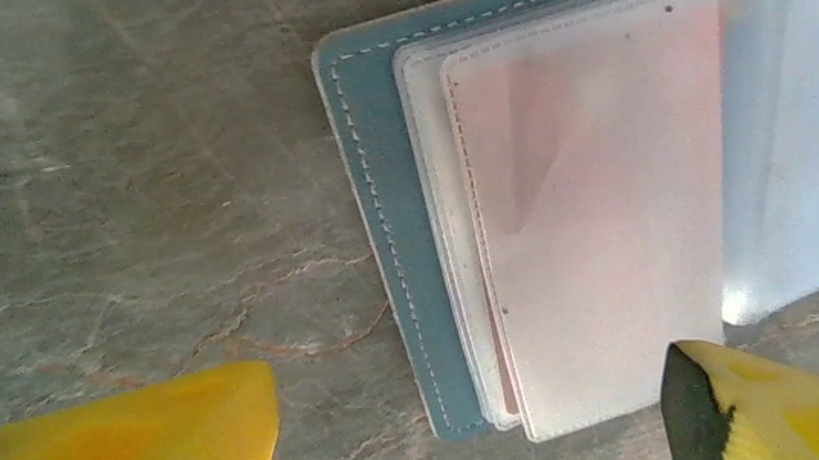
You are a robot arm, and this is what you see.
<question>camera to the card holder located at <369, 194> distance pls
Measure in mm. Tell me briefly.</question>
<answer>Roughly 115 millimeters from the viewpoint.</answer>
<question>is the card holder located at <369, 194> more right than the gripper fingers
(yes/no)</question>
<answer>no</answer>
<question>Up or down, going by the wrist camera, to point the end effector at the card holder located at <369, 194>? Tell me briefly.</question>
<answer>Nudge it up.</answer>
